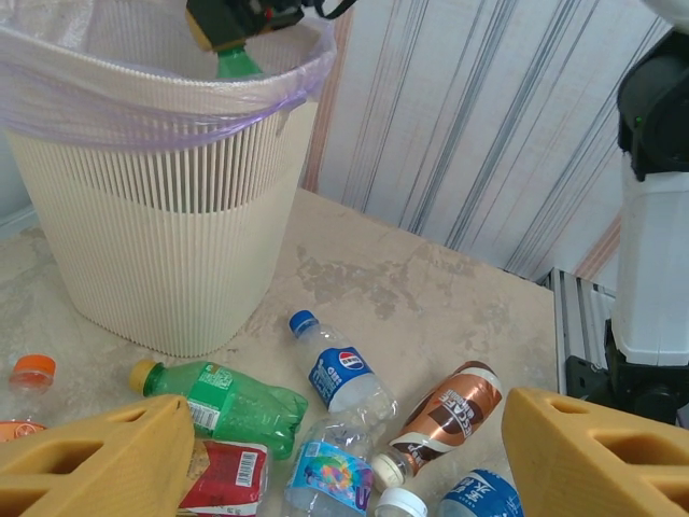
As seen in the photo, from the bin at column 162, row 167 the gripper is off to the right.
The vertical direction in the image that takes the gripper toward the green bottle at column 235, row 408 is down.
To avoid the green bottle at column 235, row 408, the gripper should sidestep right.
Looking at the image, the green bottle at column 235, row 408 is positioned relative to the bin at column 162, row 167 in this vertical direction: down.
